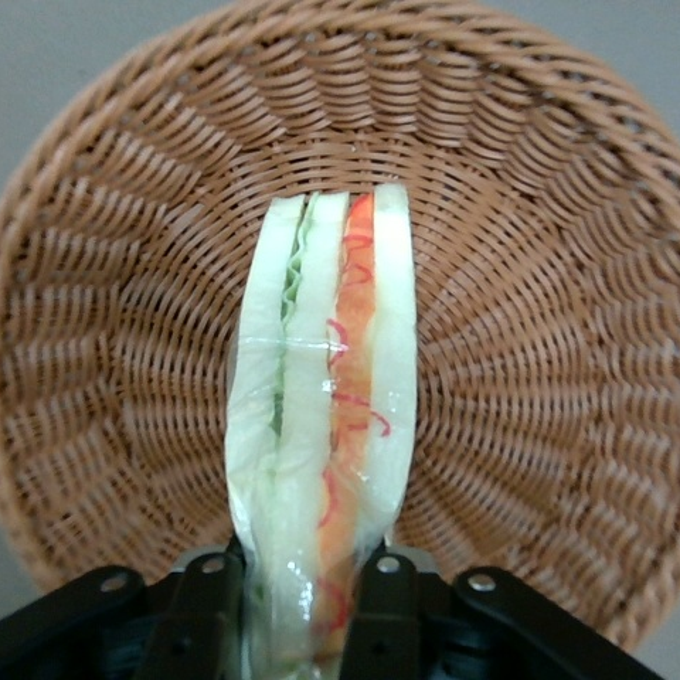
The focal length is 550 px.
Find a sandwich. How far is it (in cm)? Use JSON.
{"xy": [322, 425], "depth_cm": 14.5}
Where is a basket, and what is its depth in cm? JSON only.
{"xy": [567, 326], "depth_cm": 23.6}
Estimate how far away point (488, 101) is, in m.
0.194
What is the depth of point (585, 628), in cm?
9.6
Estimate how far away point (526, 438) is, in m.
0.247
